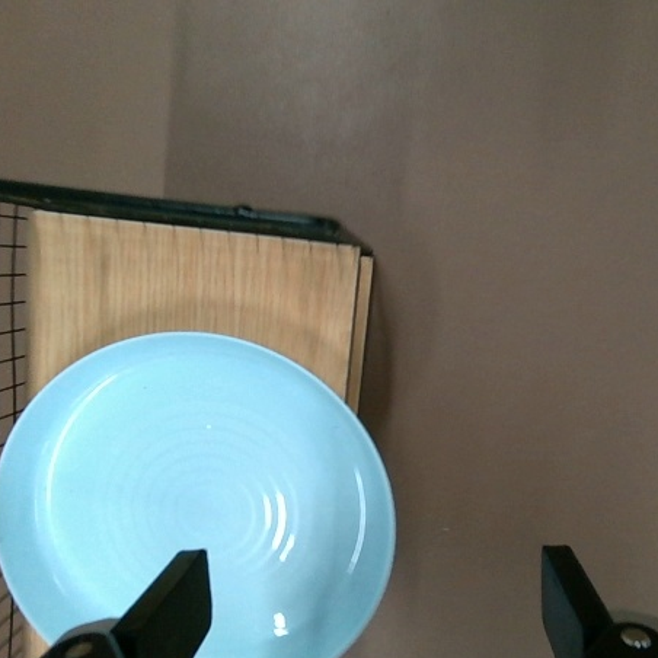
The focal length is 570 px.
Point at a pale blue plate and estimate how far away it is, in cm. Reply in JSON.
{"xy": [192, 502], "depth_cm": 26.6}
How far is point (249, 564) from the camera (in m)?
0.271
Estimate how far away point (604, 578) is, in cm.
46.9
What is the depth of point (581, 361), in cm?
43.9
